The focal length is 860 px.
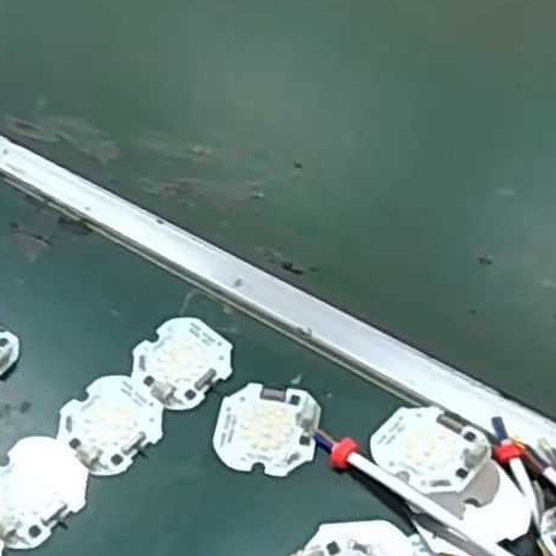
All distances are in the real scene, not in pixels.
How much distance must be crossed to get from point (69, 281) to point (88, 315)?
0.092ft

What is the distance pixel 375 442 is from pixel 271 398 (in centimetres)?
5.6

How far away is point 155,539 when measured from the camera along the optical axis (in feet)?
1.26

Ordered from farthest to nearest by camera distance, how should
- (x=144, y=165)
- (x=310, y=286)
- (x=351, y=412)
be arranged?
(x=144, y=165) → (x=310, y=286) → (x=351, y=412)

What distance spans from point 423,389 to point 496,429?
0.130 ft

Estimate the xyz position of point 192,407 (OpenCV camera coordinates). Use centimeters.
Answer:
(-4.2, 6.4, 42.4)

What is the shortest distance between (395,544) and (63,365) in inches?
7.44

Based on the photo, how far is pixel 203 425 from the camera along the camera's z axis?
1.374 ft

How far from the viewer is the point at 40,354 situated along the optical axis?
447 mm

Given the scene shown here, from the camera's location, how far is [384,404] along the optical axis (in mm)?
424

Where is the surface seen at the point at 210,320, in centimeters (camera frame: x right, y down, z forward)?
(-3.6, 2.3, 45.8)

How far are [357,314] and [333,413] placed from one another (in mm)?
69

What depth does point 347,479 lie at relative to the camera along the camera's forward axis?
15.69 inches

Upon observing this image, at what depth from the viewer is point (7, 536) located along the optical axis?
38.1 centimetres

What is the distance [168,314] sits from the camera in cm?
46.0

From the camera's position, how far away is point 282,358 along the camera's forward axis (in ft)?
1.46

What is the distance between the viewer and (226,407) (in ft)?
1.39

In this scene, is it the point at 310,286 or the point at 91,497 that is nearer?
the point at 91,497

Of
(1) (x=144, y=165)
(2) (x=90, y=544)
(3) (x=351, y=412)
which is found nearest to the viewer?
(2) (x=90, y=544)

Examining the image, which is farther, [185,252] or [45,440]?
[185,252]

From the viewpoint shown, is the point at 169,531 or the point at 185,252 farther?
the point at 185,252

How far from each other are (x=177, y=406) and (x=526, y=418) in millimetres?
169

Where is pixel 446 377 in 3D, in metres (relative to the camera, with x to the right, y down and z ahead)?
(0.084, 0.050, 0.433)
